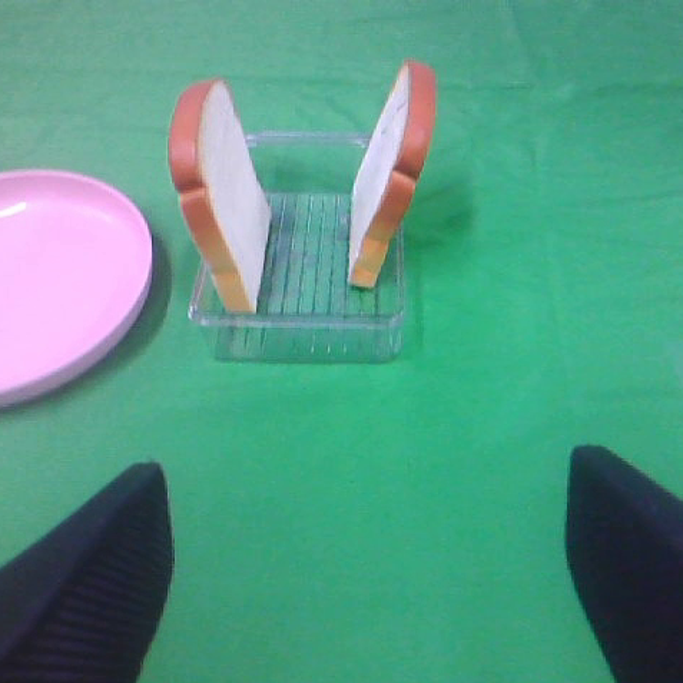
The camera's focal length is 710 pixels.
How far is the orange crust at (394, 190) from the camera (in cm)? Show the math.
Physical span ~ 15.1 cm
Edge pixels: (371, 287), (426, 65)
Apparent span = sqrt((426 - 371)**2 + (287 - 65)**2) = 229 px
Distance from the camera = focal length * physical span / apparent span = 710 * 15.1 / 229 = 46.8 cm
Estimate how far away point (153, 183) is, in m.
0.59
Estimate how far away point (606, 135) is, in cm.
63.7
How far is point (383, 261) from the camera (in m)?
0.49
